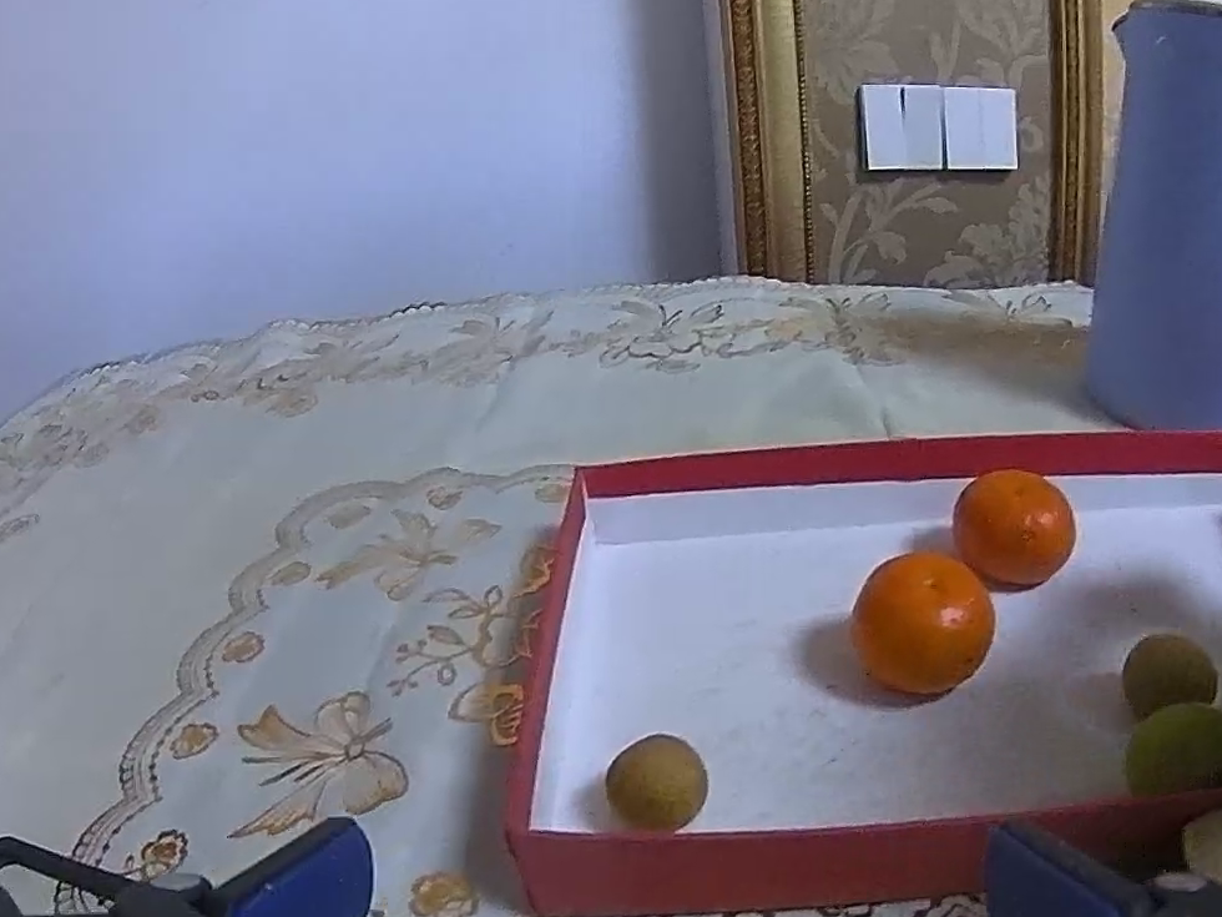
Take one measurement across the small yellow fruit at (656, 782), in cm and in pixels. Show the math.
Physical size ≈ 2.6 cm
Opposite edges: (605, 782), (707, 782)
Size in the image = 707 - 605 = 102 px
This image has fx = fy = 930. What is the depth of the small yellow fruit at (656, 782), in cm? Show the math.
Depth = focal length * physical size / size in the image = 930 * 2.6 / 102 = 23.7 cm
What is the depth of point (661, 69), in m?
1.00
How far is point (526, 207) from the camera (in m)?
1.06
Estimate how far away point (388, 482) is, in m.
0.45
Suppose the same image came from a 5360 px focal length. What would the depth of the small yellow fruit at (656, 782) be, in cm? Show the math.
Depth = focal length * physical size / size in the image = 5360 * 2.6 / 102 = 136.6 cm
